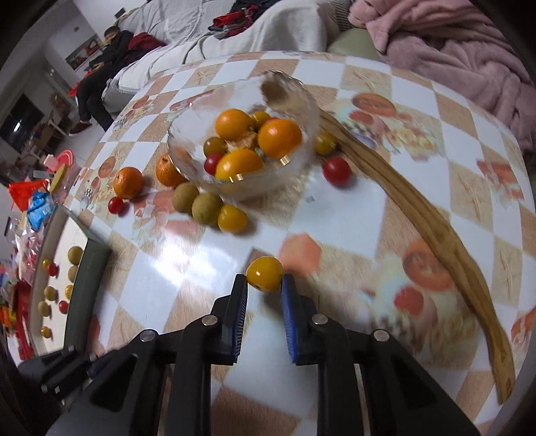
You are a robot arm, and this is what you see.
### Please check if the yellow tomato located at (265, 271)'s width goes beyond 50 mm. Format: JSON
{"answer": false}

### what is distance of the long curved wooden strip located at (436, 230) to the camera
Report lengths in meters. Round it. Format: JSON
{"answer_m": 0.11}

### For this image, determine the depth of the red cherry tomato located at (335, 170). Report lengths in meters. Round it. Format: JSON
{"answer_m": 0.14}

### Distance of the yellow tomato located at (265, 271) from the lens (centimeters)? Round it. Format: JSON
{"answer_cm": 12}

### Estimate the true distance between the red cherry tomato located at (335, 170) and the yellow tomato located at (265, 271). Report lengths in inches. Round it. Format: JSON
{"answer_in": 4}

